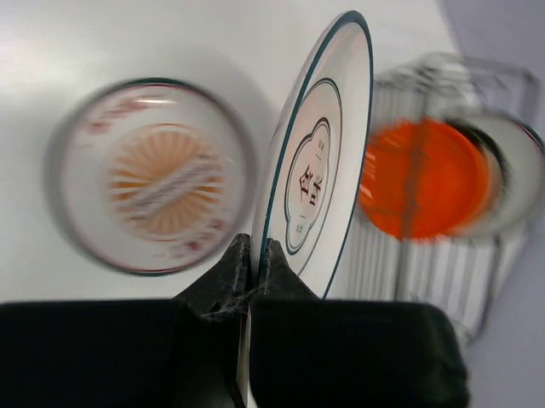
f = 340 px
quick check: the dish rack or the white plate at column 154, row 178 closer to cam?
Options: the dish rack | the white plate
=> the white plate
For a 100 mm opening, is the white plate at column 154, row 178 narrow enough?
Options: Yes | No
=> No
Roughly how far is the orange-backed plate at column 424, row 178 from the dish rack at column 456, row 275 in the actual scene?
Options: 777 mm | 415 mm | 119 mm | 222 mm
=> 415 mm
